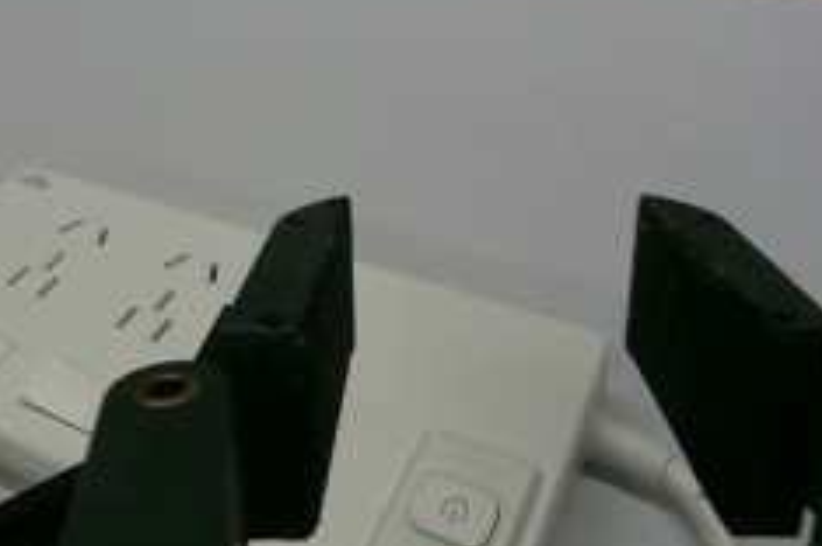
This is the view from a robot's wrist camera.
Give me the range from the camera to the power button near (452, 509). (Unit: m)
0.162

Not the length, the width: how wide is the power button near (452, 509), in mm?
12

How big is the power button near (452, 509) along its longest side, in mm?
19

